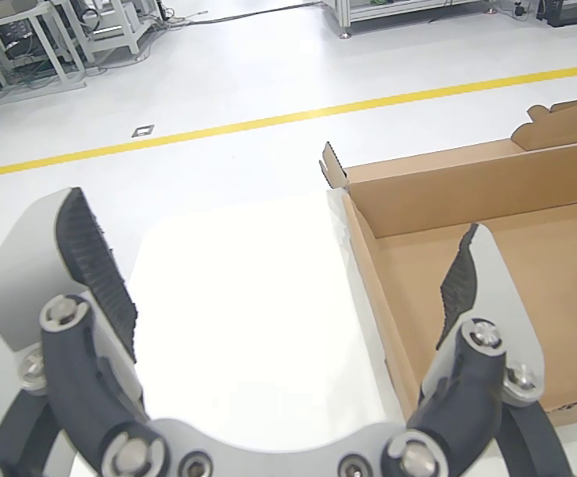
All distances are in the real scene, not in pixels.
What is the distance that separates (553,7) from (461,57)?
2.816 ft

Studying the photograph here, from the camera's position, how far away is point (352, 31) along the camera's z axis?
2824 mm

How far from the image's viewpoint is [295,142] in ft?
6.076

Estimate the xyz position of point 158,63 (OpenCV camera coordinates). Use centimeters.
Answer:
(-111.7, -149.8, 305.8)

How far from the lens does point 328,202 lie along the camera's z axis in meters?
0.453

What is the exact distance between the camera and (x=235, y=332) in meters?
0.355

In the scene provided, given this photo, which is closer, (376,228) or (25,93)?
(376,228)

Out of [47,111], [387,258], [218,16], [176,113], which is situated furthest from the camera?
[218,16]

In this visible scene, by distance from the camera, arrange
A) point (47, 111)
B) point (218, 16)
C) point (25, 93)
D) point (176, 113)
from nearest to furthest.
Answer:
point (176, 113), point (47, 111), point (25, 93), point (218, 16)

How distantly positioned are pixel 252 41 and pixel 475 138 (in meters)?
2.199

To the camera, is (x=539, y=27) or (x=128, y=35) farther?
(x=128, y=35)

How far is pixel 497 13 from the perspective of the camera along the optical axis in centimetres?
263.5

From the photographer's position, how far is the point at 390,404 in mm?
291

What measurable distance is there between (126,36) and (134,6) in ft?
2.302

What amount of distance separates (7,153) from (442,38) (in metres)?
2.973

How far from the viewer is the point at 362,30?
9.216 feet

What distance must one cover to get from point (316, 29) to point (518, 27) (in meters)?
1.487

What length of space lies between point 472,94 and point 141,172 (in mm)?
1769

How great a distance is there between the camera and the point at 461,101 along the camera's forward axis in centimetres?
189.4

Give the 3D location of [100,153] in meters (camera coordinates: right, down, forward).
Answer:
(-1.083, -0.487, 2.075)

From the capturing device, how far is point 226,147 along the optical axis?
6.288 feet

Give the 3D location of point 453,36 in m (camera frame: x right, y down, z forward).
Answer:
(1.126, -1.371, 2.462)

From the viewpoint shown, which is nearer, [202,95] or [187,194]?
[187,194]
